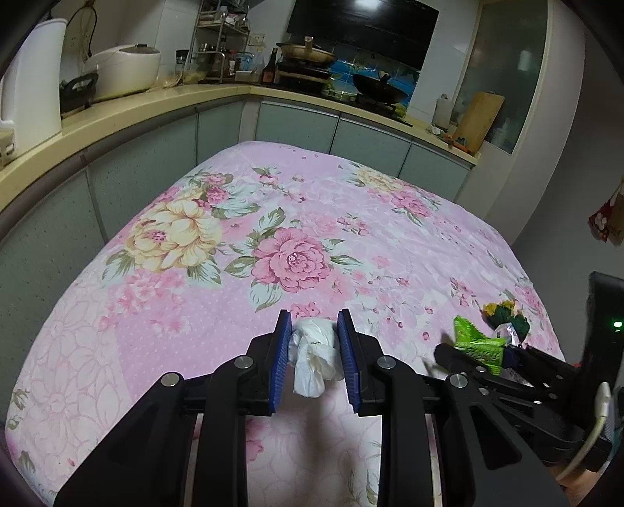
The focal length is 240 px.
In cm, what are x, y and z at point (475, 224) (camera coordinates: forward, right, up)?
(44.0, 36.4, 7.6)

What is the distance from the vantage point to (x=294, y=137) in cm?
101.0

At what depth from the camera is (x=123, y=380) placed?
10.5 cm

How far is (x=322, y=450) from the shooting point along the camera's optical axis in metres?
0.111

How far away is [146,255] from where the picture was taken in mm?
185

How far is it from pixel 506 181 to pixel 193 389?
1.209 meters

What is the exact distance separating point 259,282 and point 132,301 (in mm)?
111

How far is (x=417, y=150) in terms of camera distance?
996 millimetres

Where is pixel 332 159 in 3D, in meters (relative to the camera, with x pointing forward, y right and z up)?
(0.441, 0.040, 0.194)

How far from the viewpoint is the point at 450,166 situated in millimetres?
1021

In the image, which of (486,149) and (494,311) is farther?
(486,149)

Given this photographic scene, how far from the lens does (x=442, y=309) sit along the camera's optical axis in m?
0.227

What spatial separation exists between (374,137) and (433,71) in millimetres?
872

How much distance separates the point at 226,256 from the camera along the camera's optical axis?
21.2 cm

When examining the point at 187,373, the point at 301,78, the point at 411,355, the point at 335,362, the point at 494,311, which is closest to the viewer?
the point at 335,362

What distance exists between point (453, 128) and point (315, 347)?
166.7cm

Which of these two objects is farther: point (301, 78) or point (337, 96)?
point (337, 96)
